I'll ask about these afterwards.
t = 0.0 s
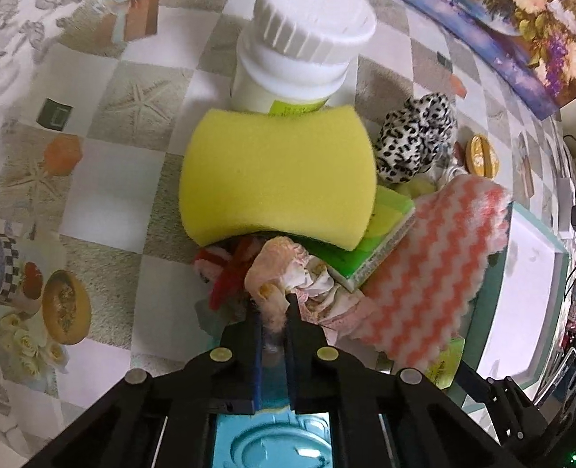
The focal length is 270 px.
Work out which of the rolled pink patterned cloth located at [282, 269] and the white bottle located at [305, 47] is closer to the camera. white bottle
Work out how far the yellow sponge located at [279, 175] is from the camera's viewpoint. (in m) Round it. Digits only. 0.13
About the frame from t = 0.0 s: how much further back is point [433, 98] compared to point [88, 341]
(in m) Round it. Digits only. 0.03
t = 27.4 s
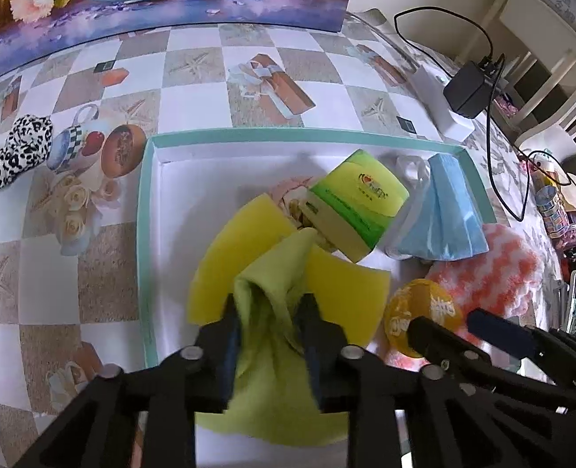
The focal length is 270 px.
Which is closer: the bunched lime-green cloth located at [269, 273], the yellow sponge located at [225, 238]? bunched lime-green cloth
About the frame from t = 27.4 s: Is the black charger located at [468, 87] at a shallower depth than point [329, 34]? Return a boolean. true
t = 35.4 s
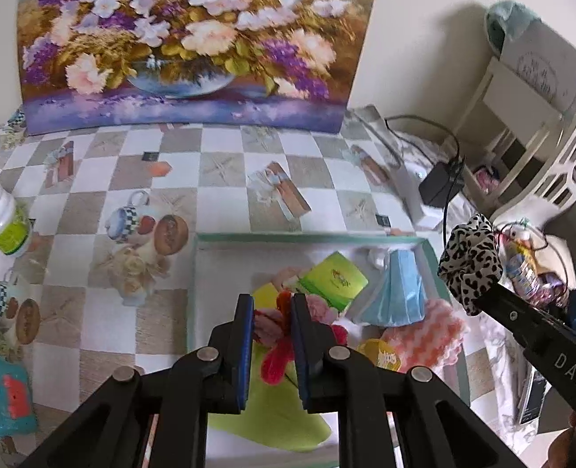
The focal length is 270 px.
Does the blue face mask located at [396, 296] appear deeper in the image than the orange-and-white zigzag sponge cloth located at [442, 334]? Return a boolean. true
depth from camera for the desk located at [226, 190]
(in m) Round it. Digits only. 0.34
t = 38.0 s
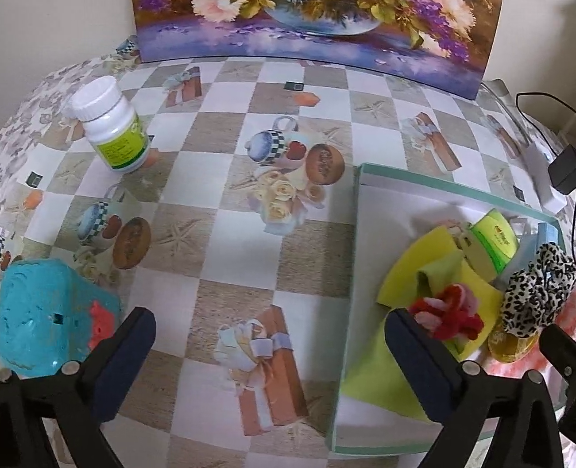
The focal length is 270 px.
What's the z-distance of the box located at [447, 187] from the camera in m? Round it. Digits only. 0.24
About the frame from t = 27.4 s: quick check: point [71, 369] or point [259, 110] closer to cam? point [71, 369]
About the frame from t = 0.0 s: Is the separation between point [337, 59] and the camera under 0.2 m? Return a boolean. true
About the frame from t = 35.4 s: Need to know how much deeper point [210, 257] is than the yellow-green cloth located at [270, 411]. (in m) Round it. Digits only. 0.09
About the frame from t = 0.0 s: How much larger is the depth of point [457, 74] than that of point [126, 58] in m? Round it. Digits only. 0.09
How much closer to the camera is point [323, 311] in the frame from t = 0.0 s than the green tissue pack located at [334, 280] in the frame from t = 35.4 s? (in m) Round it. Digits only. 0.10
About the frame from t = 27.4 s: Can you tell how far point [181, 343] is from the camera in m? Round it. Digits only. 0.14
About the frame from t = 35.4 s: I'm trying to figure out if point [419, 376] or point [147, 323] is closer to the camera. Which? point [419, 376]
